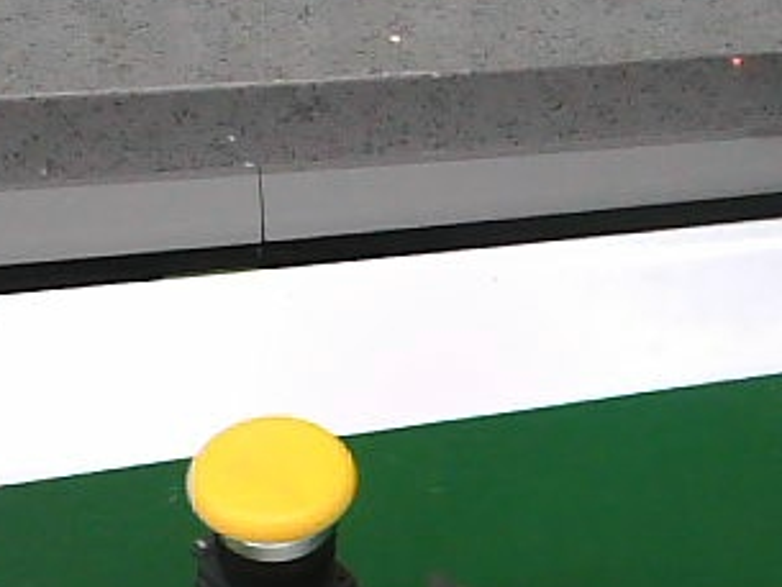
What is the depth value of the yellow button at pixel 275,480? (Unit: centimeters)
27.6cm.
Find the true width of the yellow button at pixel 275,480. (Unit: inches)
1.4in.
